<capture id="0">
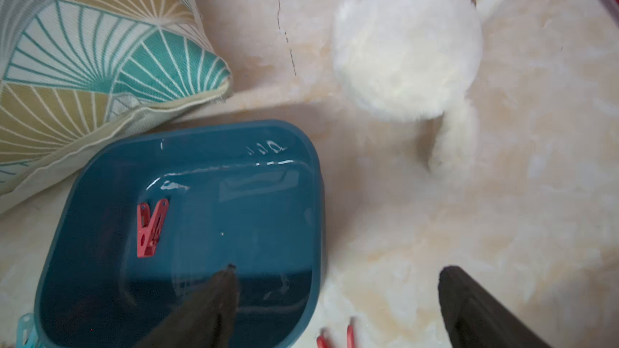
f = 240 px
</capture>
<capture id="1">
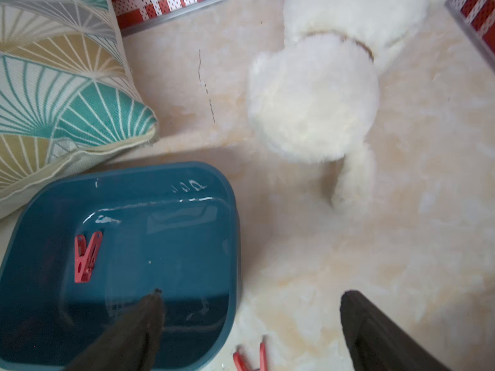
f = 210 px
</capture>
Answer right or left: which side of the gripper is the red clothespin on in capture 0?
left
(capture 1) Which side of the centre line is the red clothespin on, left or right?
left
